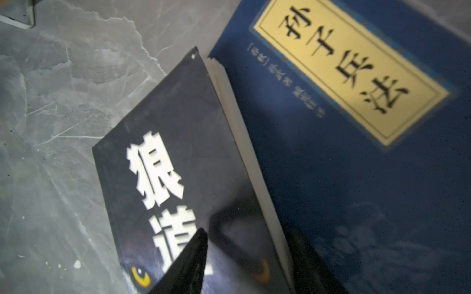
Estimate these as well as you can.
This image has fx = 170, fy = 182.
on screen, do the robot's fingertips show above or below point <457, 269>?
above
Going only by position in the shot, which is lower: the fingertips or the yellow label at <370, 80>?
the fingertips
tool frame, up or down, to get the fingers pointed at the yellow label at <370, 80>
up
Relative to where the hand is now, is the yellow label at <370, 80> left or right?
right
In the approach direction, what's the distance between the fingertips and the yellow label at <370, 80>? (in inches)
0.8
